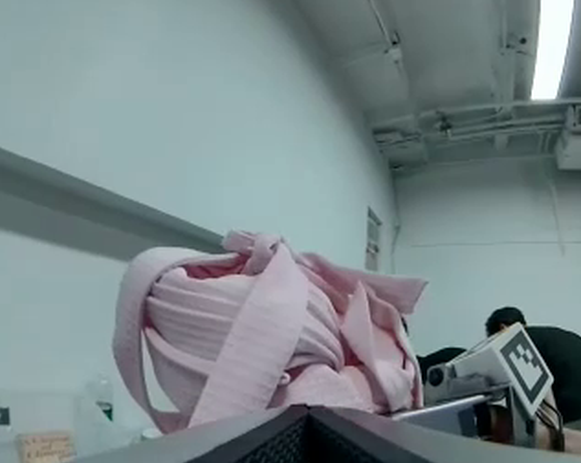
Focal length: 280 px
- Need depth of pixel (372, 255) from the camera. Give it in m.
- about 2.3 m
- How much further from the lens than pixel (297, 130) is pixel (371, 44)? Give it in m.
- about 0.3 m
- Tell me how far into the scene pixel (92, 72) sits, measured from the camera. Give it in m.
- about 0.6 m
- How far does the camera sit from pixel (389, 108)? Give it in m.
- about 2.3 m
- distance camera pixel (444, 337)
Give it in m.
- about 2.3 m
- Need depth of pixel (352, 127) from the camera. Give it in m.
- about 2.2 m
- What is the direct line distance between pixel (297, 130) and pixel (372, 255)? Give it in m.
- about 1.3 m
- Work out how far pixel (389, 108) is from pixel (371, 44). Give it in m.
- about 0.7 m
